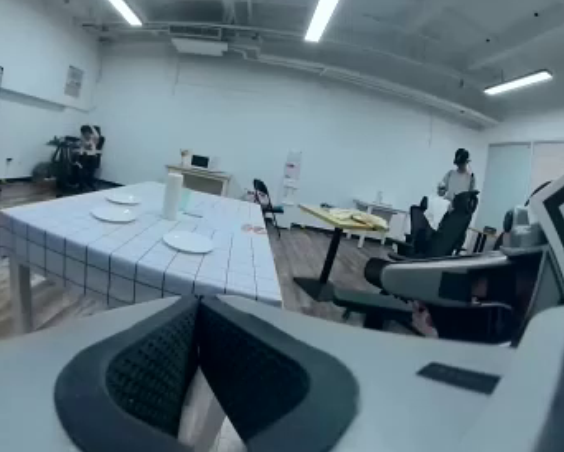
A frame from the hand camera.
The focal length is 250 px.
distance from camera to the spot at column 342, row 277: 114in
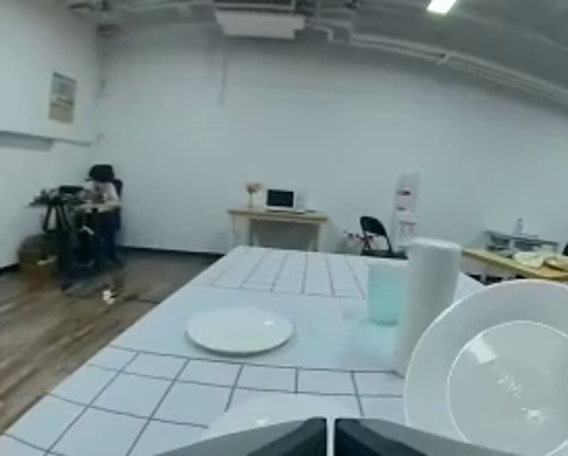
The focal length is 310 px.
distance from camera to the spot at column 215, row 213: 160in
